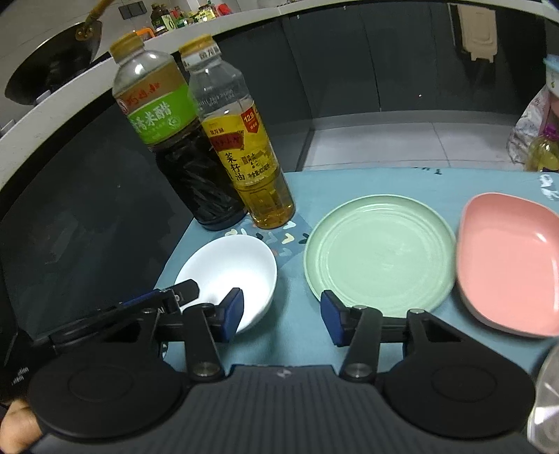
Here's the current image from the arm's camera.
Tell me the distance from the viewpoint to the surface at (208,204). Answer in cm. around 29.5 cm
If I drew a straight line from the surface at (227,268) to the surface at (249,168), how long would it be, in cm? around 9.7 cm
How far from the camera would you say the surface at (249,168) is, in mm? around 237 mm
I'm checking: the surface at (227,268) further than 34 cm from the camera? no
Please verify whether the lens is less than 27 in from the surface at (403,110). no
